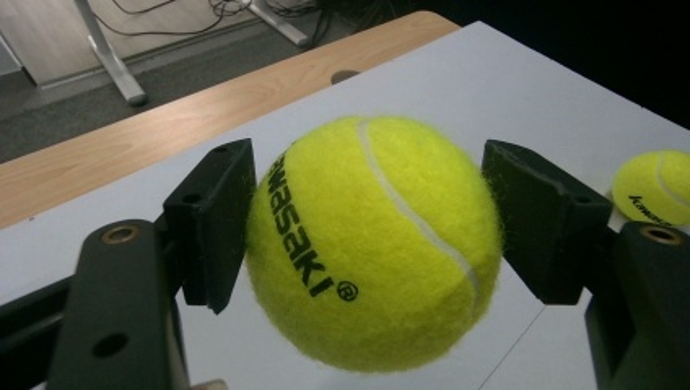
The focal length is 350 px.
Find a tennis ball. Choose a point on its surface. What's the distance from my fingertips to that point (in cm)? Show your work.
Where the fingertips would meet: pixel (360, 179), depth ≈ 10.8 cm
Tennis ball: pixel (375, 234), depth ≈ 7.8 cm
Forward = object depth - fingertip depth = 7.8 - 10.8 = -3.0 cm
Right of the fingertips ≈ 0.2 cm
Down from the fingertips ≈ 1.3 cm
Total distance = √(forward² + right² + down²) = √((-3.0)² + 0.2² + 1.3²) = 3.3 cm
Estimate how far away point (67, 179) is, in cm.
32.1
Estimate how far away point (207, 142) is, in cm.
33.5
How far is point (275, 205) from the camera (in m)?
0.090
